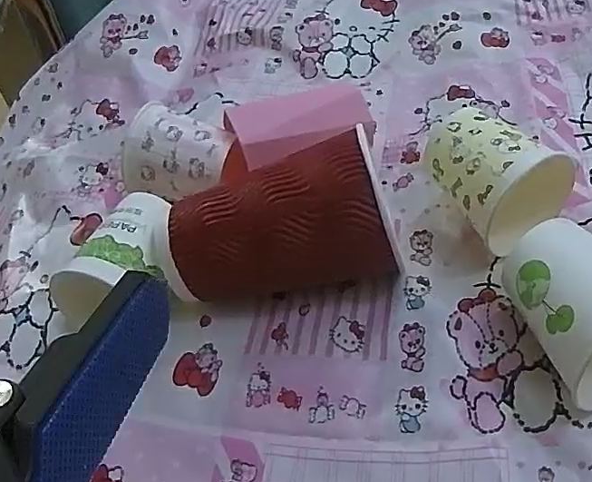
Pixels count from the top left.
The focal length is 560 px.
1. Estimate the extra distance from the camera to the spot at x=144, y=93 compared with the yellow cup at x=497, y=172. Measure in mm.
239 mm.
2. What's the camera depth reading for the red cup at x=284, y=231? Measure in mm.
286 mm.
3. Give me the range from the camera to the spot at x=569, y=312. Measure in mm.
220 mm.
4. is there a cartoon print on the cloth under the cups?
Yes, the cloth has a cartoon print on it.
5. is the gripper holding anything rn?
No, the gripper isn't holding anything that can be seen.
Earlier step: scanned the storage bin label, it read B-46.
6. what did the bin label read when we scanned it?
The bin label read B-46.
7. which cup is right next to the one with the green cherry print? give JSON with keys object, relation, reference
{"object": "yellow patterned cup", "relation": "next to", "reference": "white cup with green cherry print"}
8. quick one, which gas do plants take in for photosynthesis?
Plants take in carbon dioxide for photosynthesis.
